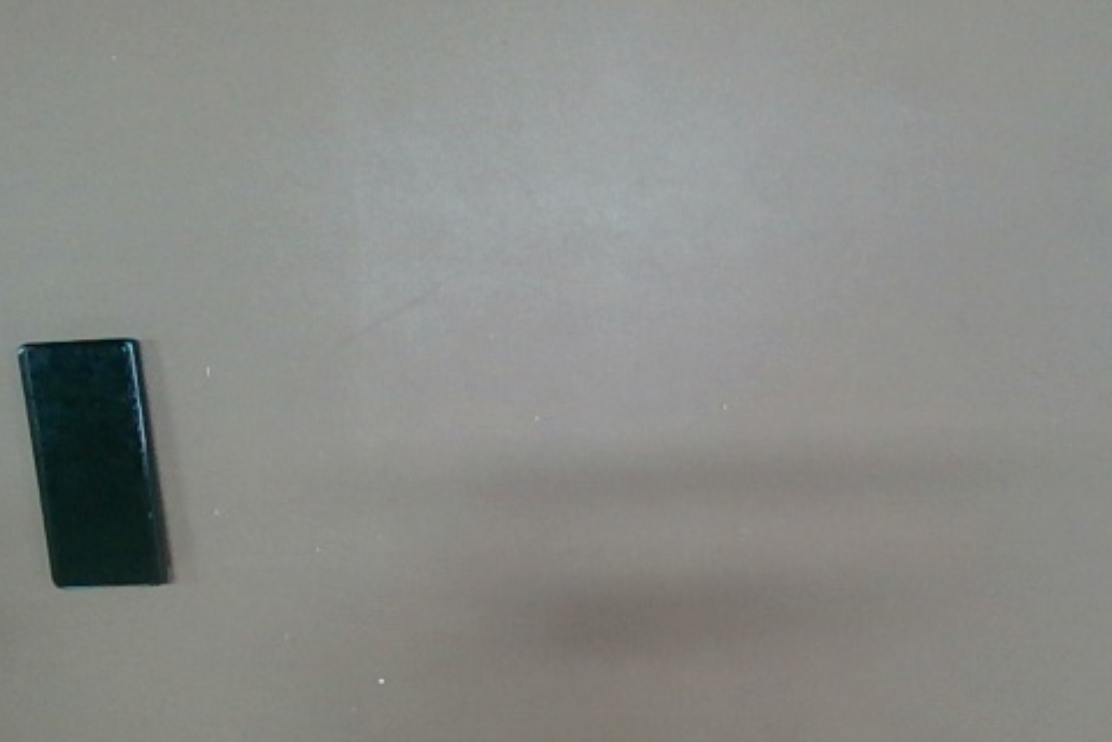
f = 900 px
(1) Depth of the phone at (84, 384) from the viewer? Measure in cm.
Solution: roughly 56.2 centimetres
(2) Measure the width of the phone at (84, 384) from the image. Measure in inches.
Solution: roughly 3.0 inches
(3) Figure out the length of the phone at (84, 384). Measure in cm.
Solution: roughly 15.8 centimetres
